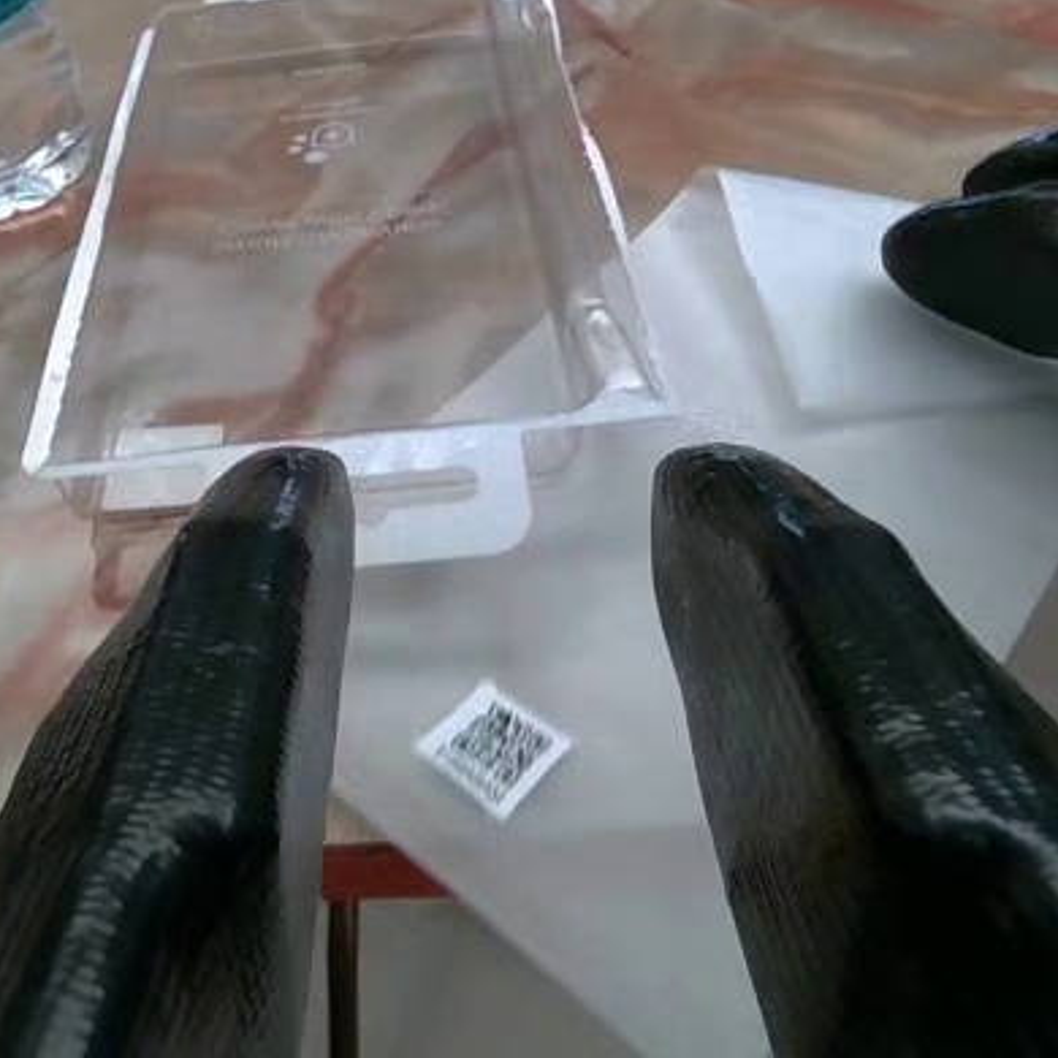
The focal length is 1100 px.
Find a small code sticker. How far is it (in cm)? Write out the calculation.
Location: (495, 747)
Edge pixels: (452, 711), (538, 785)
Size in pixels = √((538 - 452)² + (785 - 711)²) = 113 px
Actual size ≈ 1.5 cm
Depth = focal length · actual size / size in pixels = 1100 · 1.5 / 113 = 14.6 cm
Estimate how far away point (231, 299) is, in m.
0.22
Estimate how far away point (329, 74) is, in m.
0.29
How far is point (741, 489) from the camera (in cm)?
8.7
